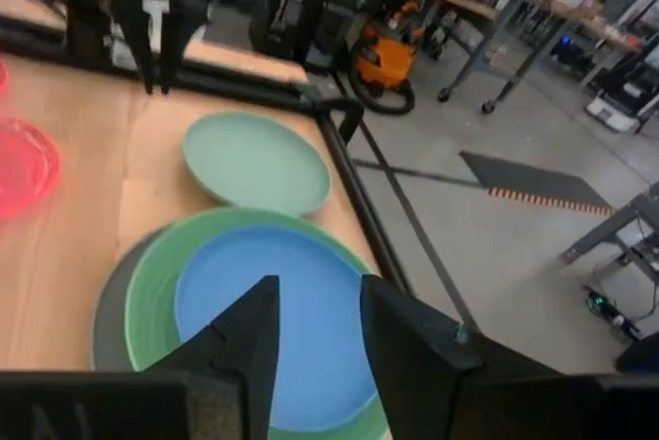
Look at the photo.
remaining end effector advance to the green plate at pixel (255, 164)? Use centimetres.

42.5 cm.

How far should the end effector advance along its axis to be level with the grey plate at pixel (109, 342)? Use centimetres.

14.5 cm.

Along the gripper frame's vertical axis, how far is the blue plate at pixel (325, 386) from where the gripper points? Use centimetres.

Down: 18.5 cm.

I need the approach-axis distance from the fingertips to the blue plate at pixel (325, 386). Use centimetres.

16.1 cm.

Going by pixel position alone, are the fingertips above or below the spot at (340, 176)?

Below.

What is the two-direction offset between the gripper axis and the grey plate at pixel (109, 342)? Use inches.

Left: 5.4 in, down: 5.1 in.

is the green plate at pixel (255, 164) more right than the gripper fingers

No.

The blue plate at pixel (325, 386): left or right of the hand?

Right.

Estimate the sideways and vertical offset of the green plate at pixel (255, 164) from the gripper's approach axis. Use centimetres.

Left: 4.2 cm, down: 5.7 cm.

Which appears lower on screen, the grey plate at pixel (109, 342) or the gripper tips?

The grey plate at pixel (109, 342).

